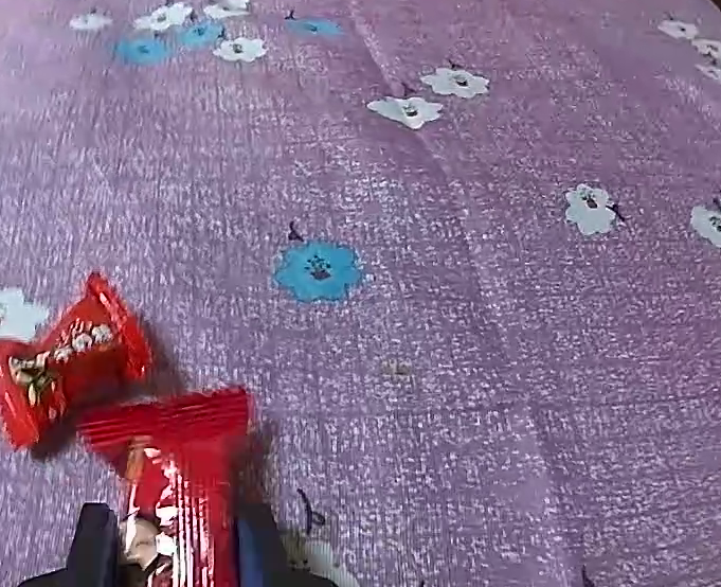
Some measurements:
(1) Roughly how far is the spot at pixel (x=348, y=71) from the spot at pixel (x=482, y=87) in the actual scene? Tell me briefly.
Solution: 54 millimeters
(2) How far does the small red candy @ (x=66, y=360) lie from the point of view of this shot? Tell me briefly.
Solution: The depth is 131 millimeters.
